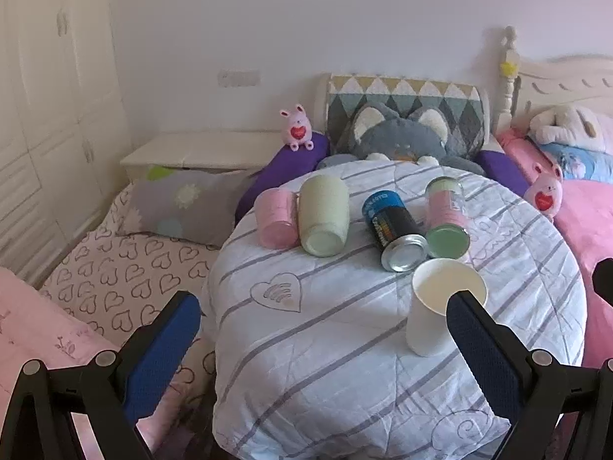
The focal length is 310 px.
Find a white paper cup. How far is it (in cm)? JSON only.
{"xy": [436, 279], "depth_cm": 26.3}
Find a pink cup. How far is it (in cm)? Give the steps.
Location: (277, 205)
Opposite edges: (274, 188), (278, 248)
Size in the image = sqrt((278 - 274)**2 + (248 - 188)**2) = 60 px
Real size ~ 8.7 cm
Distance from the camera = focal length * real size / size in the image = 310 * 8.7 / 60 = 45.0 cm
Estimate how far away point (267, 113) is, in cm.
152.6
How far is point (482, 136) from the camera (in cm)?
110.2
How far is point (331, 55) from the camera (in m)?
1.291
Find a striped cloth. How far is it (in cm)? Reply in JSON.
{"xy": [321, 382], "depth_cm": 26.2}
